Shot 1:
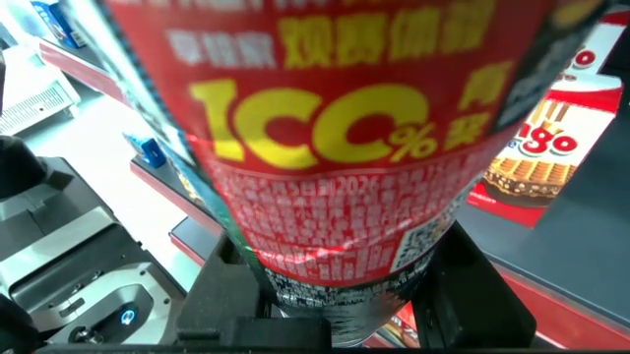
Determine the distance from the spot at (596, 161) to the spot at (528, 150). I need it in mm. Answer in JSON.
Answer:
{"answer_mm": 162}
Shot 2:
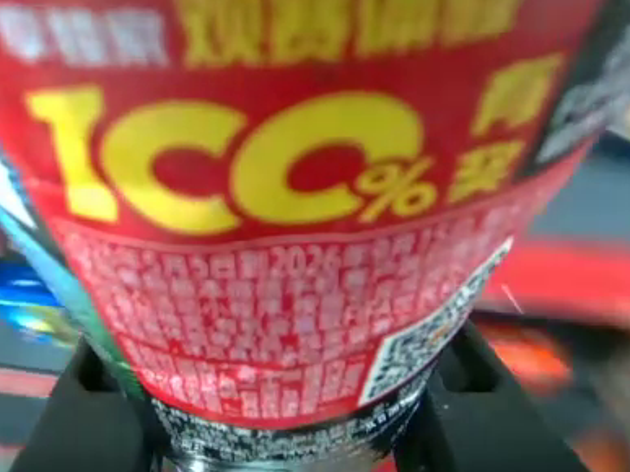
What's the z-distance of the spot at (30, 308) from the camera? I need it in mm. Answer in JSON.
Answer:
{"answer_mm": 532}
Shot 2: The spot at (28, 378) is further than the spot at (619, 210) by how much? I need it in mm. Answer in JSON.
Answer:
{"answer_mm": 296}
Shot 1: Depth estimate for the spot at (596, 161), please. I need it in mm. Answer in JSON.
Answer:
{"answer_mm": 334}
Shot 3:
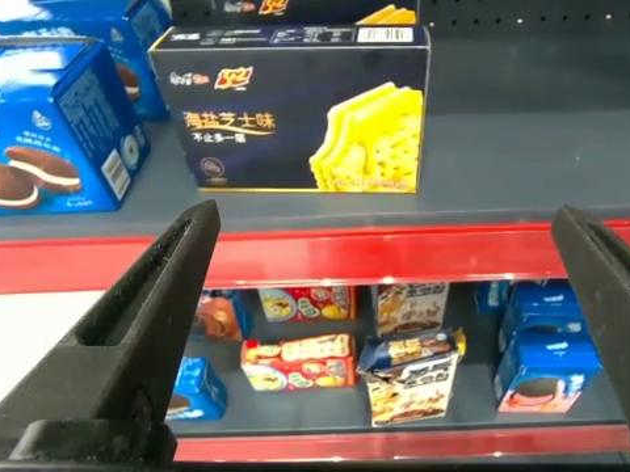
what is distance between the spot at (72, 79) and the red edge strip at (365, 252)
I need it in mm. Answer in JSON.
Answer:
{"answer_mm": 195}
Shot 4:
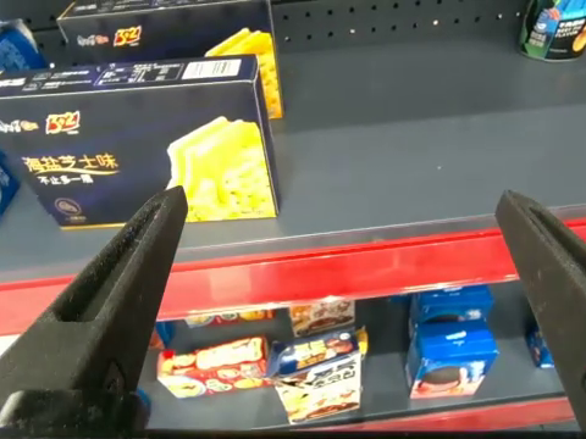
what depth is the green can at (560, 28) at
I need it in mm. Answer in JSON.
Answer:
{"answer_mm": 348}
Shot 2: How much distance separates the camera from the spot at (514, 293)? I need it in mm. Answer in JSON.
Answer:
{"answer_mm": 328}
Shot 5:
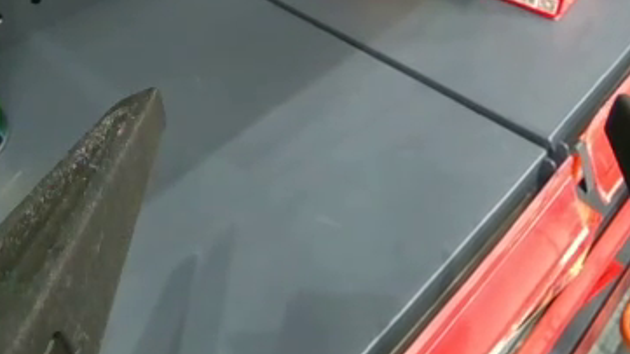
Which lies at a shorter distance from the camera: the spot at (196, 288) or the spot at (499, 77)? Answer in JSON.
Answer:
{"answer": "spot at (196, 288)"}
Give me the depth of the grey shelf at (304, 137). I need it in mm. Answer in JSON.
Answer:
{"answer_mm": 255}
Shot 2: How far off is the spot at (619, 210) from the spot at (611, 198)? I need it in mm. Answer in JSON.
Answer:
{"answer_mm": 9}
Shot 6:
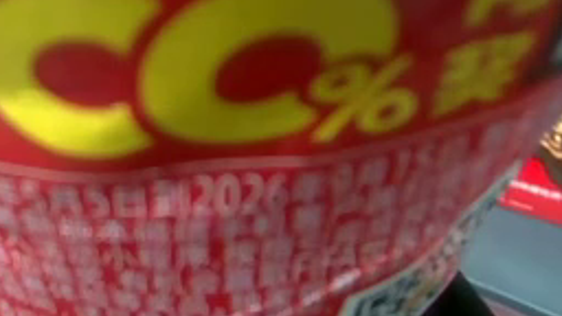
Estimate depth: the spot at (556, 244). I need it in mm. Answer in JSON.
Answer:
{"answer_mm": 324}
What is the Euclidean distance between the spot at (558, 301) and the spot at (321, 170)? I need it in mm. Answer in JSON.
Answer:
{"answer_mm": 279}
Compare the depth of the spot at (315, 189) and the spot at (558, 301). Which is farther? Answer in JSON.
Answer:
{"answer": "spot at (558, 301)"}
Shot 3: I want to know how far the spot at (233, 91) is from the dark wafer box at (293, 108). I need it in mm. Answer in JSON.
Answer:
{"answer_mm": 34}
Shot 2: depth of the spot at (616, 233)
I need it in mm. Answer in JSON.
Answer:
{"answer_mm": 305}
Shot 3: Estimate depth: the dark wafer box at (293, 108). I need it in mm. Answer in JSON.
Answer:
{"answer_mm": 244}
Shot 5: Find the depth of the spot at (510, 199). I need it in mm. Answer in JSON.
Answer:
{"answer_mm": 231}
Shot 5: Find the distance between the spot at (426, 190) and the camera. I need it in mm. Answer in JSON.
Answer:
{"answer_mm": 233}
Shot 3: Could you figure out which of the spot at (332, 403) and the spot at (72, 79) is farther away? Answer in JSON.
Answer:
{"answer": "spot at (332, 403)"}
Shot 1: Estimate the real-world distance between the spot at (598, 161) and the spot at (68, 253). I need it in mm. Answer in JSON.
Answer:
{"answer_mm": 658}
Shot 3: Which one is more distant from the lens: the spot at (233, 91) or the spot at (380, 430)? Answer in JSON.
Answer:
{"answer": "spot at (380, 430)"}
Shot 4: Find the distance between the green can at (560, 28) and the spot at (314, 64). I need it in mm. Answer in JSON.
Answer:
{"answer_mm": 224}
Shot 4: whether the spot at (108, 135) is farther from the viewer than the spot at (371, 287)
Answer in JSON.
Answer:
{"answer": false}
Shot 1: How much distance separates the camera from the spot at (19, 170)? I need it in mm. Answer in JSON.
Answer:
{"answer_mm": 492}
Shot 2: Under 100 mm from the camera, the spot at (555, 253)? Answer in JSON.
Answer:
{"answer": false}
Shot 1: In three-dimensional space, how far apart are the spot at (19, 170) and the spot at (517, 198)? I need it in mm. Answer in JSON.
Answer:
{"answer_mm": 660}
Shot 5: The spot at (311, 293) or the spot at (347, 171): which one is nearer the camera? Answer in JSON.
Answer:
{"answer": "spot at (311, 293)"}
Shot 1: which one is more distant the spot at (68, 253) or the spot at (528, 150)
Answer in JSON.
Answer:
{"answer": "spot at (68, 253)"}
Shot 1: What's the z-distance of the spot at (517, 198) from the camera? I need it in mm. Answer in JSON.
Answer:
{"answer_mm": 279}
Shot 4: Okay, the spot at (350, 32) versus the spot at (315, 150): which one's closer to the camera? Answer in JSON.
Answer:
{"answer": "spot at (315, 150)"}
